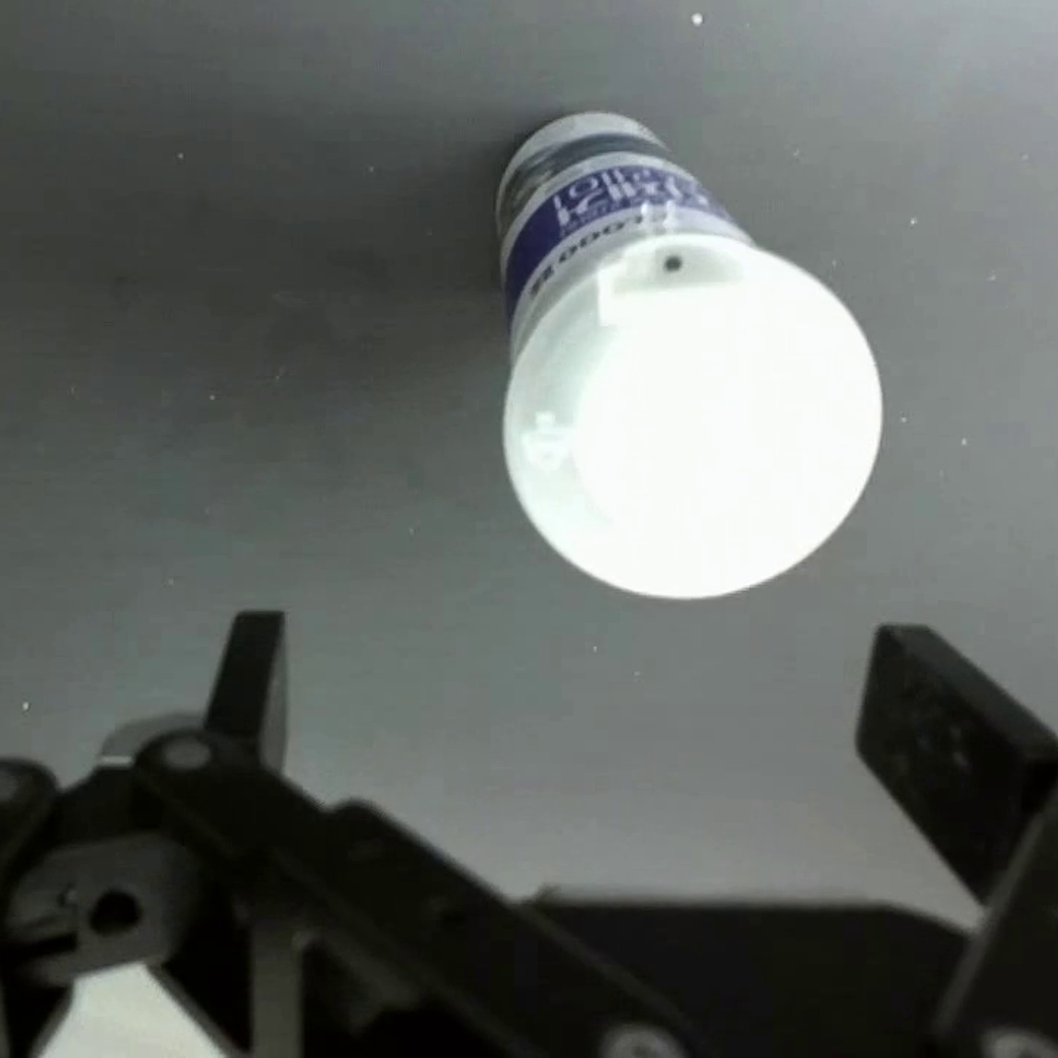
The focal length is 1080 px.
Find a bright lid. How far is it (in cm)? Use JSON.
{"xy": [692, 419], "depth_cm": 17.4}
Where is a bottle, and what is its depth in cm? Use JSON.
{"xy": [607, 206], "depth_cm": 23.9}
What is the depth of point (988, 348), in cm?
38.9
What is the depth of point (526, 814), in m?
0.51
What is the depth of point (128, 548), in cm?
45.8
